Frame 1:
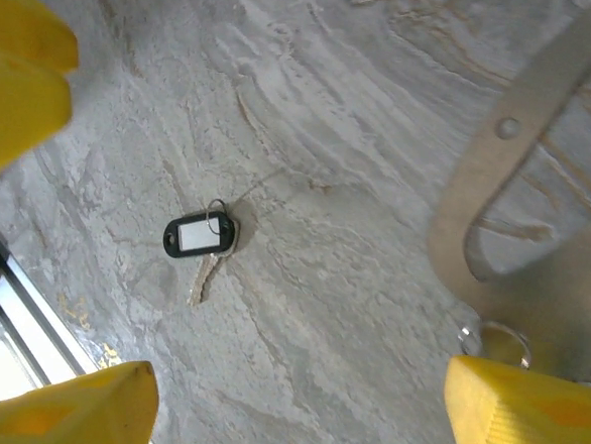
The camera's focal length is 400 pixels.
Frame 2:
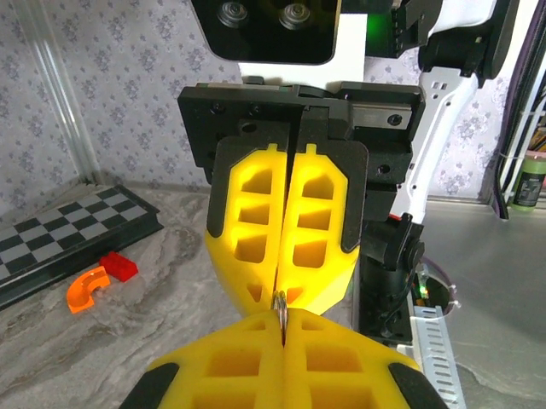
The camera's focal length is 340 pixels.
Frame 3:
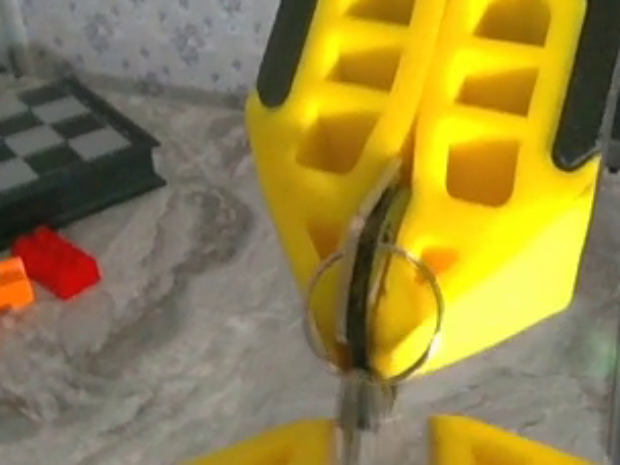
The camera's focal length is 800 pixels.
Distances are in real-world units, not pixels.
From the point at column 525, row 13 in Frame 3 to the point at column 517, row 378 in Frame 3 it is 421 millimeters.
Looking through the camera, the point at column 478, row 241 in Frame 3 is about 104 millimeters away.
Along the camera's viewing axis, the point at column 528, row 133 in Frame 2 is 624 millimeters out.
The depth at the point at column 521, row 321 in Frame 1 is 139 millimeters.
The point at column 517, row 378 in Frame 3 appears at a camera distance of 503 millimeters.
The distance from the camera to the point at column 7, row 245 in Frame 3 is 636 millimeters.
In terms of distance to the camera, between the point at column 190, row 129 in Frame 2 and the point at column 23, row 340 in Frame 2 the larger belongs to the point at column 23, row 340 in Frame 2.
